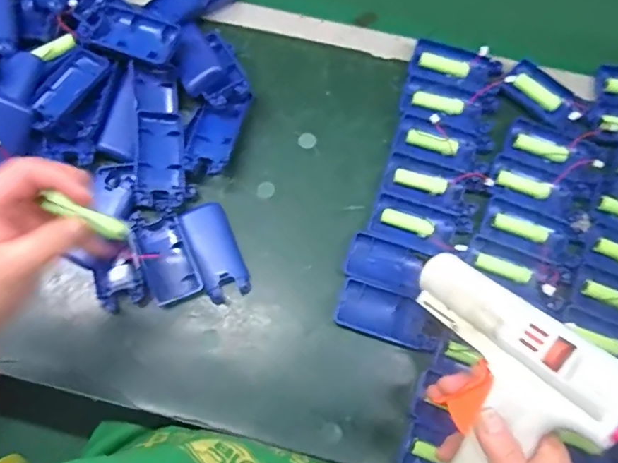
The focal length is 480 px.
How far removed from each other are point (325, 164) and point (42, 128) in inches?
10.80

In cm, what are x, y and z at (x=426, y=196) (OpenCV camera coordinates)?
(11.5, -3.4, 48.2)

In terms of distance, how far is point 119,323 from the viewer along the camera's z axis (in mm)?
439

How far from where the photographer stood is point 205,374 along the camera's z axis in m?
0.43

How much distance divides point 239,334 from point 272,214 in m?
0.12

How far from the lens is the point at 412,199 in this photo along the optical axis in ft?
1.57

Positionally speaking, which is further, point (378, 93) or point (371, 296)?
point (378, 93)

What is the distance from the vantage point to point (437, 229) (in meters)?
0.47

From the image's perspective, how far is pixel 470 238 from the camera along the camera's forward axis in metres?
0.47

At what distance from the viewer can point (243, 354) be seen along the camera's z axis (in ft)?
1.42

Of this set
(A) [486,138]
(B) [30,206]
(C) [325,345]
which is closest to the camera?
(B) [30,206]

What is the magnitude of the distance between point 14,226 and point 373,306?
29.9cm

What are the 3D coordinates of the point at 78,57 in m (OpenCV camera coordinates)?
(-0.233, -0.175, 0.486)

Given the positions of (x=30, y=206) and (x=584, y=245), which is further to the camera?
(x=584, y=245)

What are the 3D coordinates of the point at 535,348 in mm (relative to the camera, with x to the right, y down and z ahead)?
(151, 78, 323)

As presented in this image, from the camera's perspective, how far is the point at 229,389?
1.380ft

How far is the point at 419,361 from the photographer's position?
0.45 meters

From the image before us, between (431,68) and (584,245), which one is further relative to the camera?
(431,68)

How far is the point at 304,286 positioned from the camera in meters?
0.46

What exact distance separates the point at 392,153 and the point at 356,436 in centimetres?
27.3

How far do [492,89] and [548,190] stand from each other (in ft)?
0.39

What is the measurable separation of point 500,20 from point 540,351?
570 millimetres

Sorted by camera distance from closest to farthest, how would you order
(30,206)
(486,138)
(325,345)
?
(30,206) < (325,345) < (486,138)
